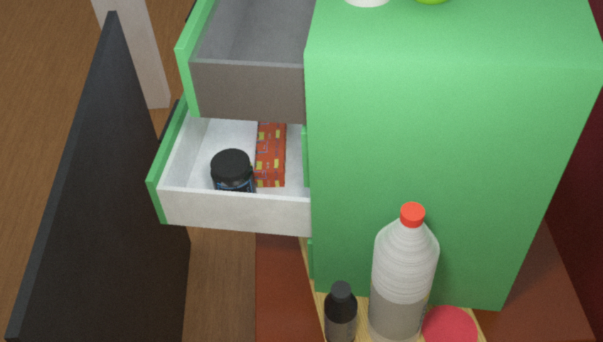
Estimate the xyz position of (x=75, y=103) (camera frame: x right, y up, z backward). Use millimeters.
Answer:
(-1035, 307, -2590)

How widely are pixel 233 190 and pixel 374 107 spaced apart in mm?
310

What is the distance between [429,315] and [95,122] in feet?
2.44

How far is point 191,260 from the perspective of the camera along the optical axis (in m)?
1.99

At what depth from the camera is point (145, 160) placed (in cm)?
150.5

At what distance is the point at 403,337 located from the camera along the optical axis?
0.88 m

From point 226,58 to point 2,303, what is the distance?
154.4 centimetres

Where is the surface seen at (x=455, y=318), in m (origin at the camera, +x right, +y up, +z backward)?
(0.256, -0.246, -0.943)

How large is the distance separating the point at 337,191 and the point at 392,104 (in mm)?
175

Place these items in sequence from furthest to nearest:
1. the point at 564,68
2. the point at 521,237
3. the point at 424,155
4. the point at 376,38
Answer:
the point at 521,237 → the point at 424,155 → the point at 376,38 → the point at 564,68

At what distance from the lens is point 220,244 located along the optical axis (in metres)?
2.04

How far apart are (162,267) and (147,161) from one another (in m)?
0.31

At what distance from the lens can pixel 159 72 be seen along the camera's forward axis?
240.4 centimetres

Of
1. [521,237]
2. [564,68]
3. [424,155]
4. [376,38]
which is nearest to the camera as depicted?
[564,68]

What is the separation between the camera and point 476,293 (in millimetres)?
922

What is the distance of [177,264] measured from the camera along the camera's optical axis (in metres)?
1.80

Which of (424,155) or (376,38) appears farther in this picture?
(424,155)

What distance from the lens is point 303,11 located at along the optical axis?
2.926ft

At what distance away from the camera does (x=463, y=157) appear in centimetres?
69.8

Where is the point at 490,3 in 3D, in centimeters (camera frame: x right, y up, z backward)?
(22.3, 19.7, -66.8)

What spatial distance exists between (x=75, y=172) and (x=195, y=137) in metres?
0.23

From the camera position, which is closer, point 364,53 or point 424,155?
point 364,53
